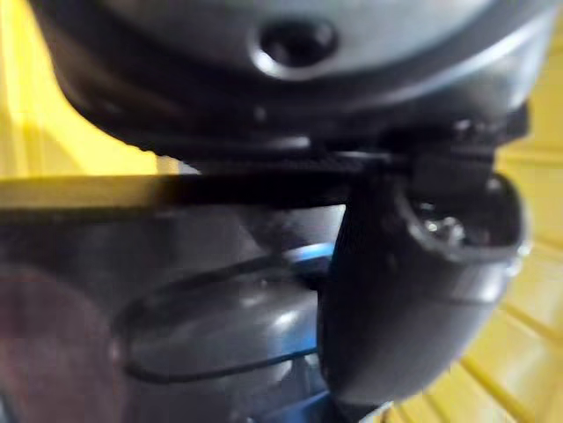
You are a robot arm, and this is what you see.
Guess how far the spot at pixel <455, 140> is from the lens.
I'd estimate 49 millimetres.
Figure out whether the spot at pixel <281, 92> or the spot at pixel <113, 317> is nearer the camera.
the spot at pixel <281, 92>
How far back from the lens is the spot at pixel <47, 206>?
The depth is 62 millimetres.
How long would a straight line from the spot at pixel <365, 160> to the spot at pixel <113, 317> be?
Estimated: 78 millimetres.
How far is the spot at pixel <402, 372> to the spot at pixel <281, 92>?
Best guess: 68 millimetres.
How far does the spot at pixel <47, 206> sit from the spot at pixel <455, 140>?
It comes to 90 millimetres.
